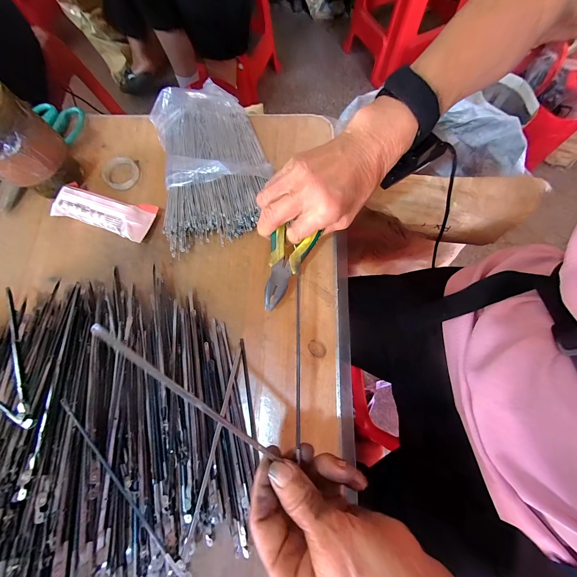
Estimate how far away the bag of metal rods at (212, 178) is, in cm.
32.6
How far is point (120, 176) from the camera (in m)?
0.338
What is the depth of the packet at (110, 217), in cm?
31.4
